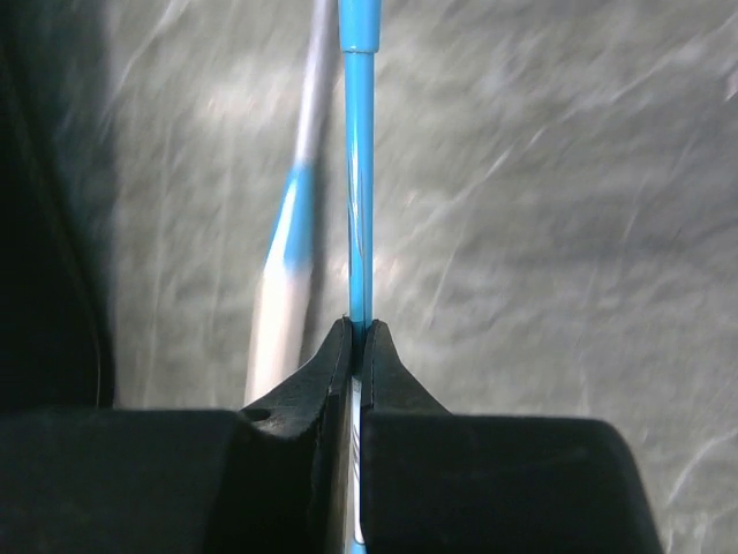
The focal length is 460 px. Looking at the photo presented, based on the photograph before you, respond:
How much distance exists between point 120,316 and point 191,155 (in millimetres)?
111

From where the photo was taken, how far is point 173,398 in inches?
10.92

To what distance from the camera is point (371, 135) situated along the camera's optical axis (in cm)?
11.1

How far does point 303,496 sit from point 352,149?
0.08m

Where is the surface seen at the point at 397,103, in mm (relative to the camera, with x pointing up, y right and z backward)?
(73, 8, -194)

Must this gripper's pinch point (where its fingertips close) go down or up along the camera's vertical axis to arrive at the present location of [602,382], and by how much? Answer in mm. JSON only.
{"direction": "down", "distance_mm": 33}

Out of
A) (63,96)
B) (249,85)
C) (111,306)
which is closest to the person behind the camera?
(249,85)

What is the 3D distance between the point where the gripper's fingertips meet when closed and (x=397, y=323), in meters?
0.08

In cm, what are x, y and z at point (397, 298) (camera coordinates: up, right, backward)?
(-1.2, 1.0, -22.4)

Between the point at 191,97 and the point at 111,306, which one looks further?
the point at 111,306

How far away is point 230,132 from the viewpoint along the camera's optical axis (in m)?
0.21

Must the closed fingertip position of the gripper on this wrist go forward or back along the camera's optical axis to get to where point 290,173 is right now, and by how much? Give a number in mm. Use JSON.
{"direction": "forward", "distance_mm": 51}

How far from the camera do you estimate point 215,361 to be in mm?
261

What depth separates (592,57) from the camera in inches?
6.84

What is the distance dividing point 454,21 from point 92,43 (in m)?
0.17

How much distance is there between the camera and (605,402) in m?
0.22

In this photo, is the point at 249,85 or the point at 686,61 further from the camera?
the point at 249,85

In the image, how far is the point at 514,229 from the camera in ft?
0.66

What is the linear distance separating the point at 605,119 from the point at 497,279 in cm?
8.0

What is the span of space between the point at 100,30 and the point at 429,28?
0.505 ft

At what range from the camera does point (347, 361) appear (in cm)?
10.8

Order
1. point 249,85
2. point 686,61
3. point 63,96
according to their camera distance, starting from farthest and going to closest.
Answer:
point 63,96 > point 249,85 > point 686,61

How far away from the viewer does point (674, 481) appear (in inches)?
8.91

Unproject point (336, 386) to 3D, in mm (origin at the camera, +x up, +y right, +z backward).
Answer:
(-22, -8, -91)

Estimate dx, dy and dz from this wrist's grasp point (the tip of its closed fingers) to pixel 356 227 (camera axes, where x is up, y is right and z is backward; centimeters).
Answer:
(3.1, 0.0, 3.0)

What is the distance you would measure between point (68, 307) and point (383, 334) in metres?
0.22

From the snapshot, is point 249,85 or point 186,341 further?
point 186,341
